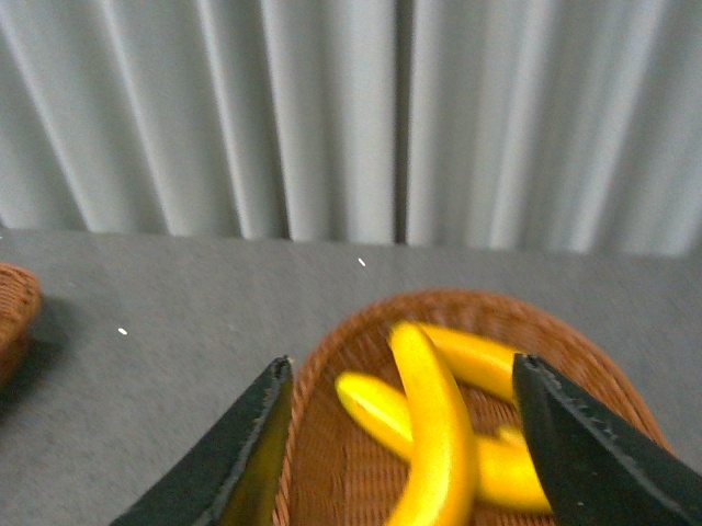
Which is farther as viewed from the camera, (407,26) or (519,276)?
(519,276)

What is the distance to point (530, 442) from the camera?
93mm

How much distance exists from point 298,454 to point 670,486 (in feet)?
0.872

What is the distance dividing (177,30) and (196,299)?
1.091 feet

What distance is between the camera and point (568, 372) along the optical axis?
0.360 m

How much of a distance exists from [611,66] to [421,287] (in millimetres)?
329

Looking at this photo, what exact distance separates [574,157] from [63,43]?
66.8 cm

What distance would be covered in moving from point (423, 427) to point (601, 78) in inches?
17.96

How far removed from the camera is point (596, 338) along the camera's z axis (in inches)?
17.51

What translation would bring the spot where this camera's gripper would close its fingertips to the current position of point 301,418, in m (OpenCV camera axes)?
(-0.044, 0.084, 0.208)

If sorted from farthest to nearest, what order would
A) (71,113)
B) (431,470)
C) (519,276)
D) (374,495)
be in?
(71,113) → (519,276) → (374,495) → (431,470)

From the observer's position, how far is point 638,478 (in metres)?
0.064

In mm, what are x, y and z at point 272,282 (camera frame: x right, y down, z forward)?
(-100, 17, 553)

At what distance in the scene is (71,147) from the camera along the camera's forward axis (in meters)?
0.618

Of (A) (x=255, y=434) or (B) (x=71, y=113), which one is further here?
(B) (x=71, y=113)

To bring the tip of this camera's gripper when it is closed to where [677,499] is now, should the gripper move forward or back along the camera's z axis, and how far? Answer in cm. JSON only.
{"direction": "back", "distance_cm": 4.0}

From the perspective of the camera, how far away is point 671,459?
0.222 ft

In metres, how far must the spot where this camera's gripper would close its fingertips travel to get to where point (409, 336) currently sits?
0.249

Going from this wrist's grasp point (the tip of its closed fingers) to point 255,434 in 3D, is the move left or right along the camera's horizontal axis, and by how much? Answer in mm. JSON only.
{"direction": "left", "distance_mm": 24}

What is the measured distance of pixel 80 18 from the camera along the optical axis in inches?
21.27

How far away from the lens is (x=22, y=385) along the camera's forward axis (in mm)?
421

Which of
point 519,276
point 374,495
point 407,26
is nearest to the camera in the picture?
point 374,495

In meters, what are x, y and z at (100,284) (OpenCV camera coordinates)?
(-0.327, 0.021, 0.565)

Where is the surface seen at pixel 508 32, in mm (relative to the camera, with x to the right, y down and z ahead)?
(174, -262, 480)

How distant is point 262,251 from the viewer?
61.7 centimetres

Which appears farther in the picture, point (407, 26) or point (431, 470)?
point (407, 26)

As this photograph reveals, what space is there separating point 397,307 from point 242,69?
1.193 feet
